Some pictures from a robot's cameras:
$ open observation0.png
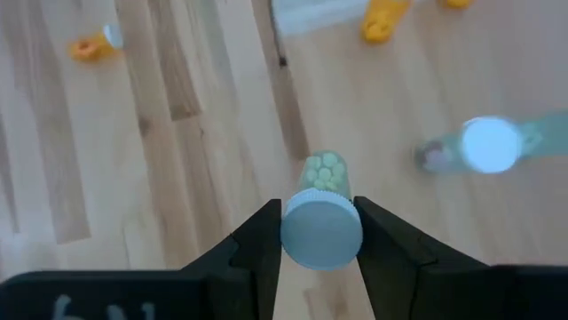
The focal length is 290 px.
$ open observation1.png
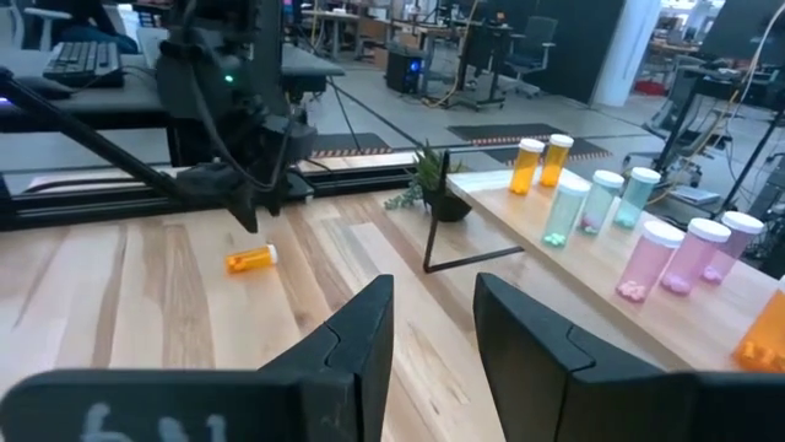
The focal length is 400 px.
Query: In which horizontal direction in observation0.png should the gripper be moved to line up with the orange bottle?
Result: left
